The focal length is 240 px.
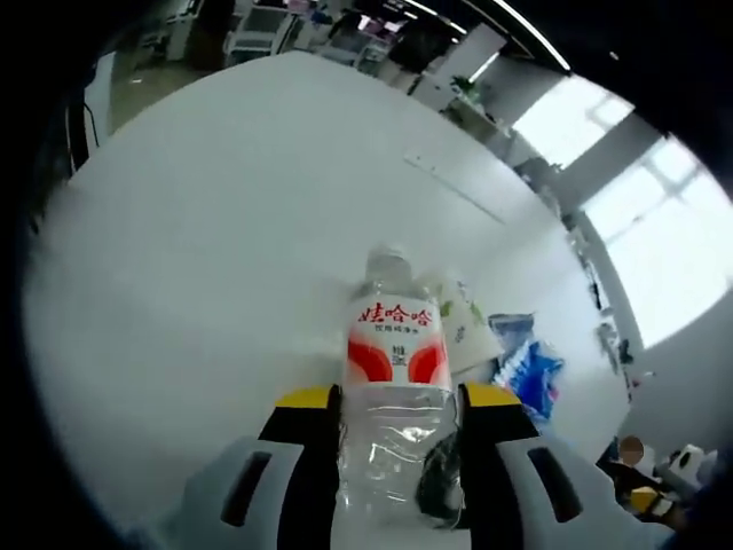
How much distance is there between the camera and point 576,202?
2.02 m

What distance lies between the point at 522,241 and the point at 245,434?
0.60m

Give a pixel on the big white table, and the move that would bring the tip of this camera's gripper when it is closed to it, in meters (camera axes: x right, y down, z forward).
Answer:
(229, 206), offset (-0.139, -0.118, 0.050)

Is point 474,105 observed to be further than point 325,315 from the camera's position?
Yes

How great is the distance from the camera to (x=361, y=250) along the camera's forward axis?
0.23 metres

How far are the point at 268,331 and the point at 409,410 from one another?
11.2 cm

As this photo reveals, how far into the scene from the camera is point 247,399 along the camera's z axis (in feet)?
0.40

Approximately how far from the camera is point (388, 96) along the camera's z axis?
0.58 meters

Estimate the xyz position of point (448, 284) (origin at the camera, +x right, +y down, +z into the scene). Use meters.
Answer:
(0.047, 0.001, 0.190)

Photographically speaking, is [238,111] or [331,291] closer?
[331,291]

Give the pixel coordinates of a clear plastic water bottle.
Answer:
[395,378]

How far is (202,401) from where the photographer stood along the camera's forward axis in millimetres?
103

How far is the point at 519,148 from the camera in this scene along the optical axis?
2882 mm

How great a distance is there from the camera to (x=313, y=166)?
253mm

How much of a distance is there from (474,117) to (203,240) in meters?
4.09

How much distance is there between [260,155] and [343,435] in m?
0.28

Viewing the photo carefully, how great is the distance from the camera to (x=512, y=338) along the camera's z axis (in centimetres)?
27.7

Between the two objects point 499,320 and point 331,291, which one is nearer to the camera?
point 331,291

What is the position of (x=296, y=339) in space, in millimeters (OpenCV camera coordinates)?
(-66, 40, 159)
